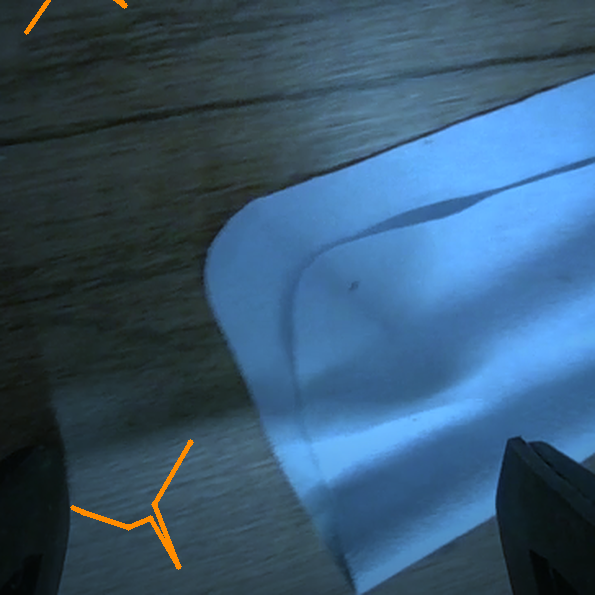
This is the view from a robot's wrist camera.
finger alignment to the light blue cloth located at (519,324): right: 3.8 centimeters, then up: 1.6 centimeters
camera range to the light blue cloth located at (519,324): 10.4 centimeters
